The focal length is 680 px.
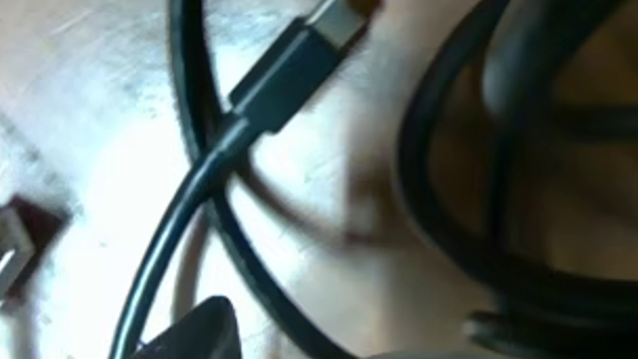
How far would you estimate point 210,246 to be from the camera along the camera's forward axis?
13.7 centimetres

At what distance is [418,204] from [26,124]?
7.4 cm

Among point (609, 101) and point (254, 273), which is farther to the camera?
point (254, 273)

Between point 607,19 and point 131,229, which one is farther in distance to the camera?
point 131,229

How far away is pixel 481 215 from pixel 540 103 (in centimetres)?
2.3

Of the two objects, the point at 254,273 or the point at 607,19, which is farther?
the point at 254,273

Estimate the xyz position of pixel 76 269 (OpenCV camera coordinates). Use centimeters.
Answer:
(-4.6, 1.7, 14.3)

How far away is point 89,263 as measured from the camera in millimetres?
142

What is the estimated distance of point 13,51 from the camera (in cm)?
13.2

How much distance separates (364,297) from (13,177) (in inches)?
2.75

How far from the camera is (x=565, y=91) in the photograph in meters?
0.12

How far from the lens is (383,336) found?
13.6 cm

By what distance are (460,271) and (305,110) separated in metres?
0.04

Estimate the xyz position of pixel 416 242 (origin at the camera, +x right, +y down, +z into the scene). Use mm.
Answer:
(19, 12, 129)

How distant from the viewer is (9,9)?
13.0 centimetres

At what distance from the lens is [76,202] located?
0.456 feet

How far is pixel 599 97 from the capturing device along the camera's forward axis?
0.378 feet

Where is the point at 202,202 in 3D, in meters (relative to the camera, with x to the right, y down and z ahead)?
(-0.021, 0.004, 0.133)

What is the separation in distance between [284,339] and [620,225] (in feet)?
0.23

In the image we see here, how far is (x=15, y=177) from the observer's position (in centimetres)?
13.9
